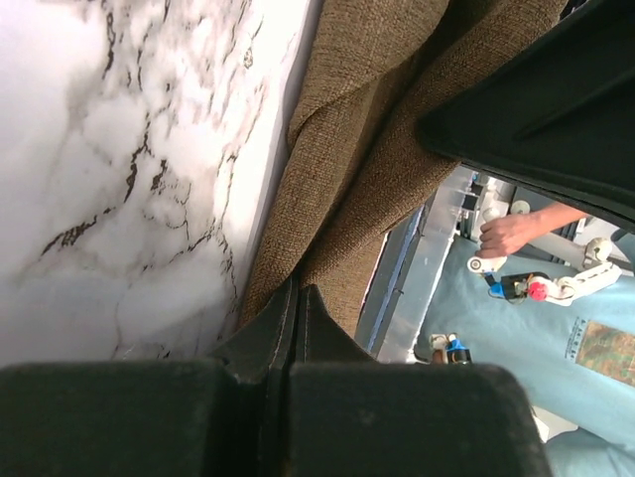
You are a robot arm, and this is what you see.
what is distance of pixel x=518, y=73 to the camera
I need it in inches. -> It's about 4.9 in away.
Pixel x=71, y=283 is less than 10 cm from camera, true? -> Yes.
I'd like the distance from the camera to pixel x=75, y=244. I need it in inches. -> 2.7 in, roughly.
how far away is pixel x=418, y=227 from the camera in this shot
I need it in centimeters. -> The camera is 37.6 cm from pixel x=418, y=227.
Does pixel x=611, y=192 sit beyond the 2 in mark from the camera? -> Yes.
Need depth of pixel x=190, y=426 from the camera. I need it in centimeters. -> Pixel x=190, y=426 sits about 3.4 cm away.
